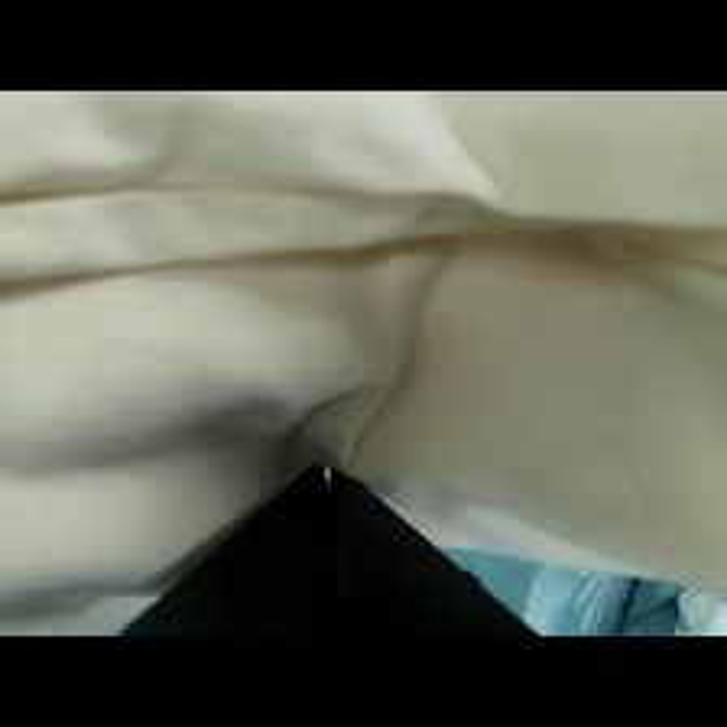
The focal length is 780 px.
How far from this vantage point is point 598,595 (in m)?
0.411

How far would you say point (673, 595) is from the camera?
438mm
